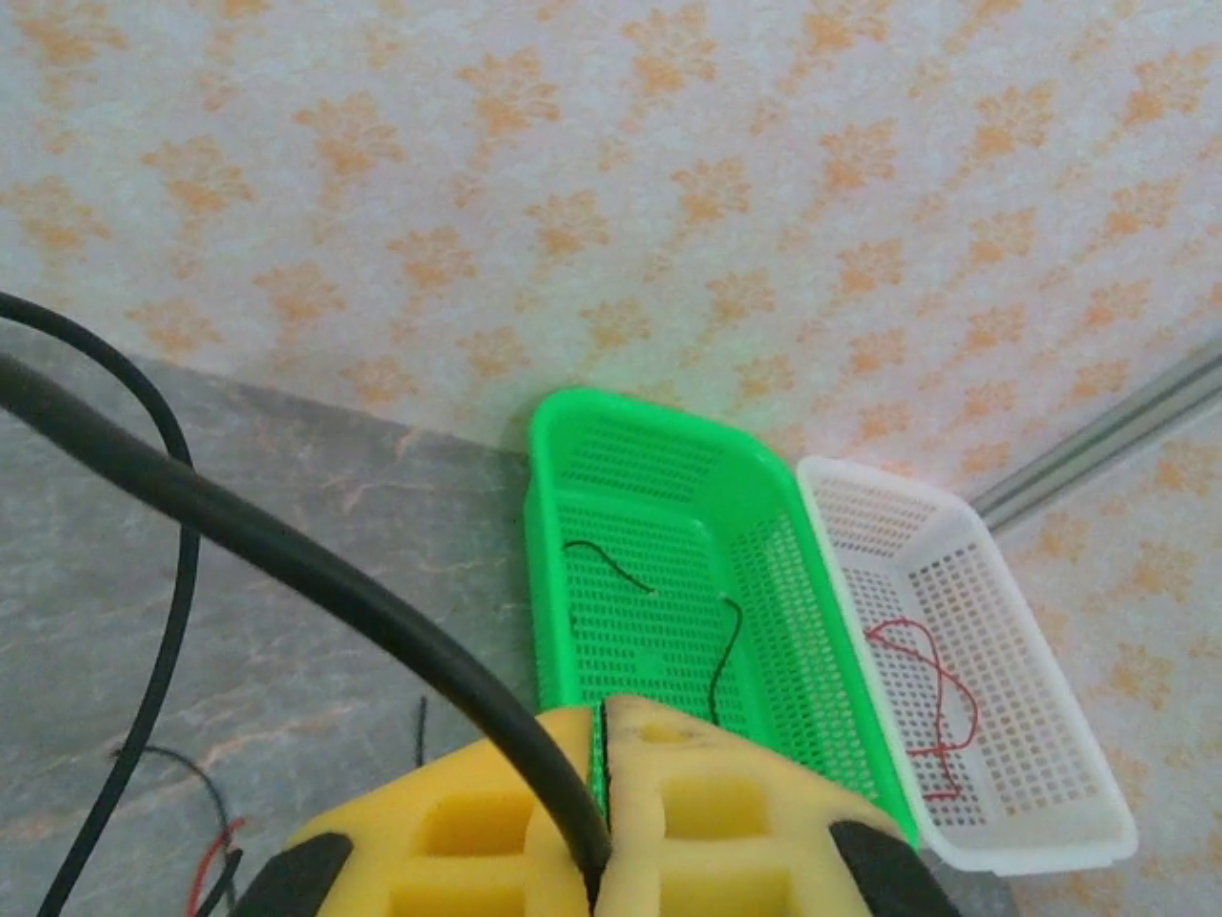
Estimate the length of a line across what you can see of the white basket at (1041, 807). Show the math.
True span ≈ 35.5 cm
Edge pixels: (859, 467), (1048, 872)
Apparent span = √((1048 − 859)² + (872 − 467)²) = 447 px
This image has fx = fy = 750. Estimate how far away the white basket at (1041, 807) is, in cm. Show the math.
Distance = focal length × true span ÷ apparent span = 750 × 35.5 ÷ 447 = 59.6 cm
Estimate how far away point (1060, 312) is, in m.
0.60
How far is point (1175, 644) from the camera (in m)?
0.64
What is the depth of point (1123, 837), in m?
0.59
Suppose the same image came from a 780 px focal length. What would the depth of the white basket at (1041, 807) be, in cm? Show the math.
Distance = focal length × true span ÷ apparent span = 780 × 35.5 ÷ 447 = 61.9 cm
